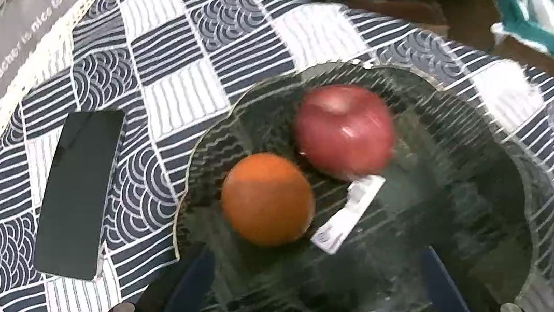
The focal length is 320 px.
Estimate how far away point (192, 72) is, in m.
0.283
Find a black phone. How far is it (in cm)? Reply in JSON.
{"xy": [76, 194], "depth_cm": 21.6}
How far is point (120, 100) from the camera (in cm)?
26.6
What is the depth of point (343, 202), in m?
0.245
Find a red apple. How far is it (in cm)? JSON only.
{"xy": [344, 131], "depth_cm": 20.5}
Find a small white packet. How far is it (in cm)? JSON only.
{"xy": [349, 210], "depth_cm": 24.3}
